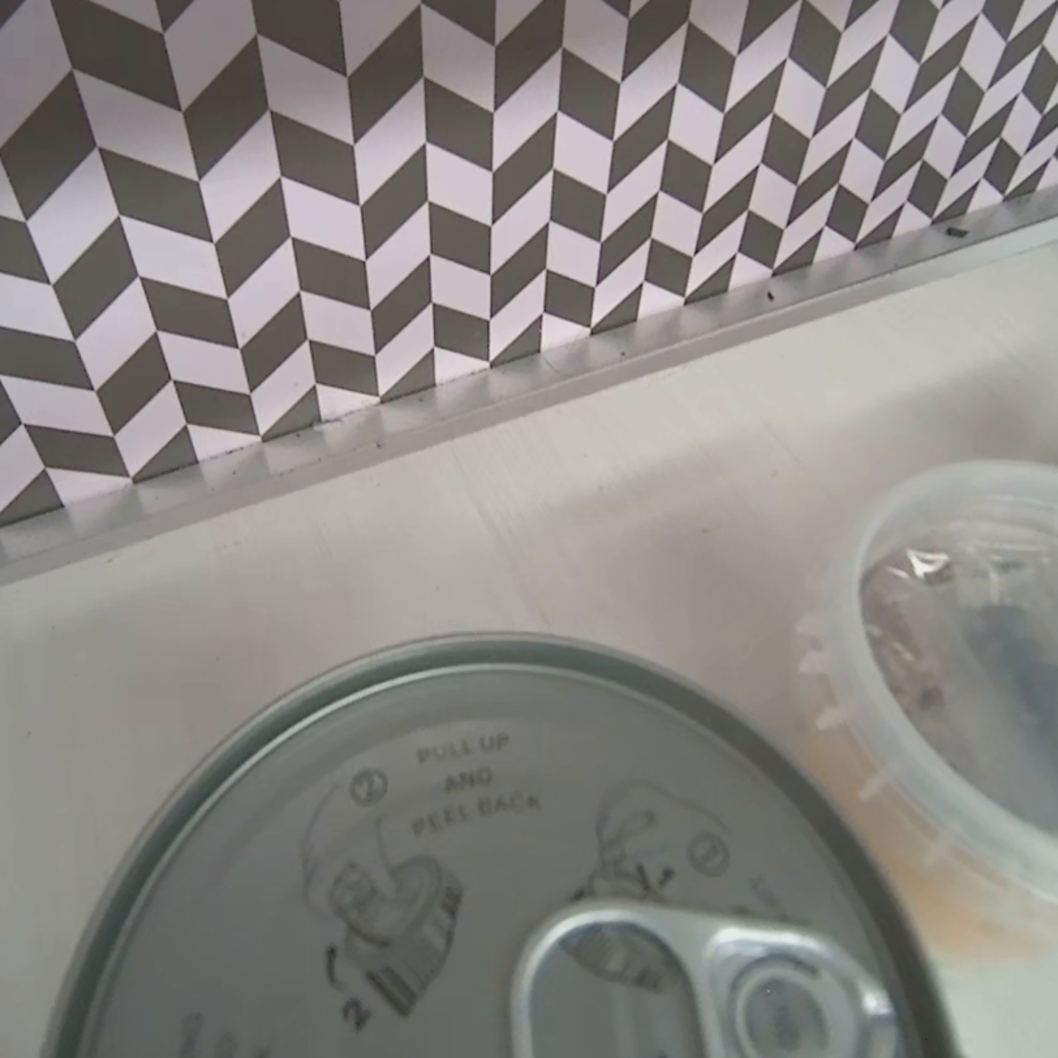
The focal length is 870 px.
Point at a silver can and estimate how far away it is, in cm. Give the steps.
Position in the image: (497, 971)
Opposite edges: (84, 940), (914, 940)
Size in the image = 914 - 84 = 830 px
Real size ≈ 7.6 cm
Depth = focal length × real size / size in the image = 870 × 7.6 / 830 = 8.0 cm
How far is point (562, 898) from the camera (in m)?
0.083
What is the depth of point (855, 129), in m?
0.362
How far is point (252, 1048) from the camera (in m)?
0.076
